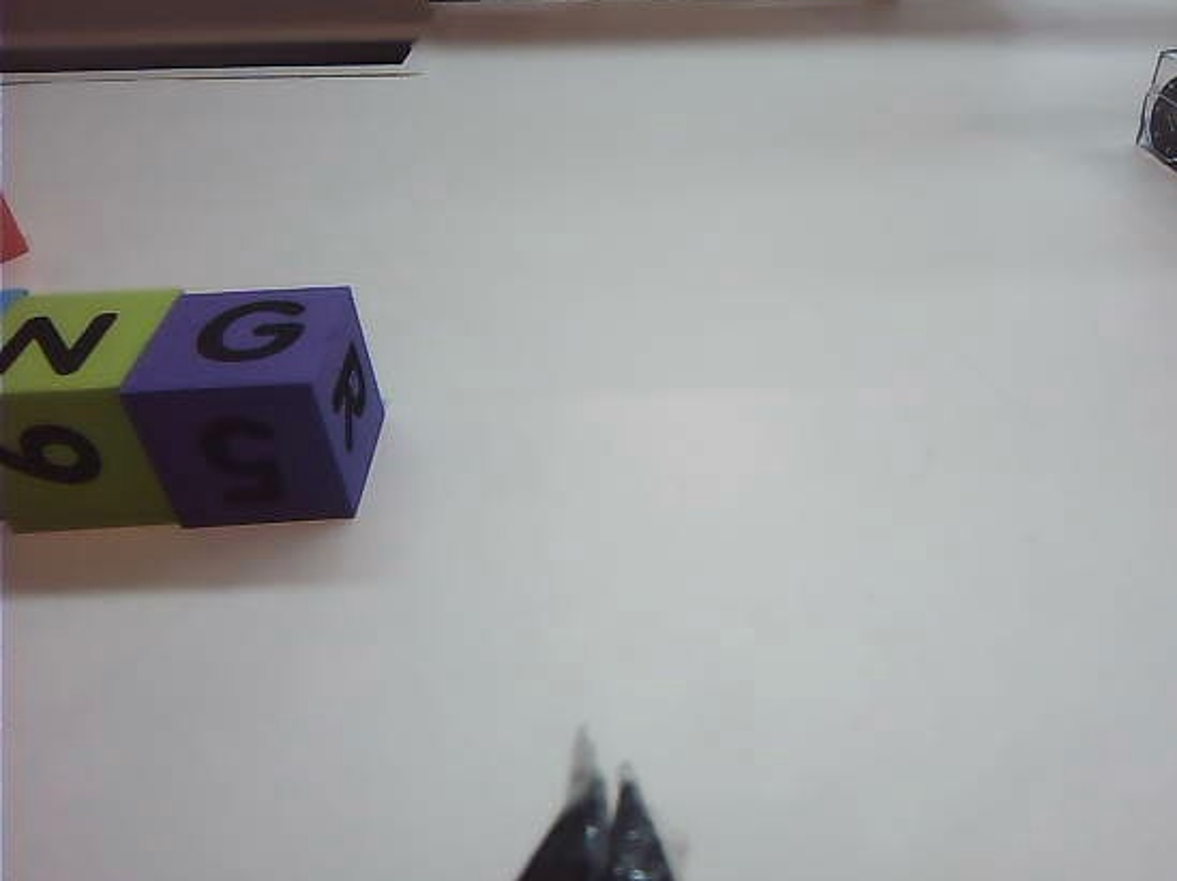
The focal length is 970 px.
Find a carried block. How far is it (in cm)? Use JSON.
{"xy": [249, 399], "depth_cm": 26.4}
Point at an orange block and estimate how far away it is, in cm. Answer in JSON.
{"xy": [11, 241], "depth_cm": 40.9}
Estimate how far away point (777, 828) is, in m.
0.216
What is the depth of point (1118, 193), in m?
0.457
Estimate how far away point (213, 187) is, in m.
0.473
